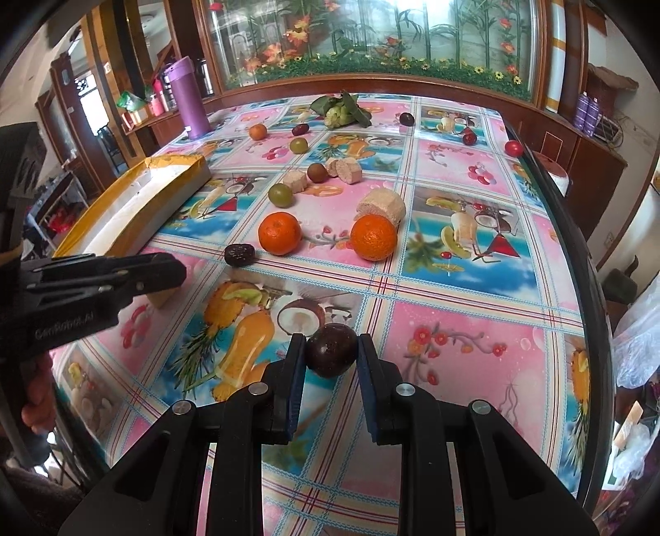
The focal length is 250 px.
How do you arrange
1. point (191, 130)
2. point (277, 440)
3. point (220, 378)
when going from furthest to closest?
point (191, 130) > point (220, 378) > point (277, 440)

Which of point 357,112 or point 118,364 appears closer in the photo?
point 118,364

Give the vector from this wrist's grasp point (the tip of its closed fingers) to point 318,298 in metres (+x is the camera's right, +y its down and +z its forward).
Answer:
(-0.008, -0.020, 0.049)

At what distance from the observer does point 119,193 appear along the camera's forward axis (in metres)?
0.315

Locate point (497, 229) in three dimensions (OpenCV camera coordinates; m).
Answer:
(0.162, -0.045, 0.201)

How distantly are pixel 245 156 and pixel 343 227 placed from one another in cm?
24.0

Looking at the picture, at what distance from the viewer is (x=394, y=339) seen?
15.2 centimetres

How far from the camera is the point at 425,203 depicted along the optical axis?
0.232 metres

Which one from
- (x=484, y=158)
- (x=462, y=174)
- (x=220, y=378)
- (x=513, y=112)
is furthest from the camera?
(x=513, y=112)

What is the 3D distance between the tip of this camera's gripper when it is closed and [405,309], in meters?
0.063

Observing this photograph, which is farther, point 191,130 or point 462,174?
point 191,130

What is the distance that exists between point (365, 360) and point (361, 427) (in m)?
0.057

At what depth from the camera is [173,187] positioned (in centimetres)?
25.9

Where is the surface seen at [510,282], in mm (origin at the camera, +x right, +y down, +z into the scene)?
(146, 5, 165)

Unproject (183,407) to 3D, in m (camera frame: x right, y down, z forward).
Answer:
(-0.044, 0.041, 0.061)

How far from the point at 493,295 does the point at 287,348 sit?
0.503ft

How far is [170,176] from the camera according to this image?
34.7 centimetres

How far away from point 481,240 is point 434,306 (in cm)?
8.9

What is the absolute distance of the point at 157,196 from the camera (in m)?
0.240

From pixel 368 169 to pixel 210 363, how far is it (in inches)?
10.24

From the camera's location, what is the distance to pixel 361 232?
0.178 m

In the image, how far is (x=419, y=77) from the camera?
86.2 centimetres

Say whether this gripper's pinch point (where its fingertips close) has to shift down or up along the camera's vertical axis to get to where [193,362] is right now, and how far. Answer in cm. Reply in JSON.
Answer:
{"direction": "down", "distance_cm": 2.5}

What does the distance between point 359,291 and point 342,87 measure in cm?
125.3

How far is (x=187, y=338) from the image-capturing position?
0.546 feet

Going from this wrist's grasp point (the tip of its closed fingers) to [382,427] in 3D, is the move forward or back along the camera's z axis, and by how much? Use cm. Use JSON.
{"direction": "back", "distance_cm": 6.6}
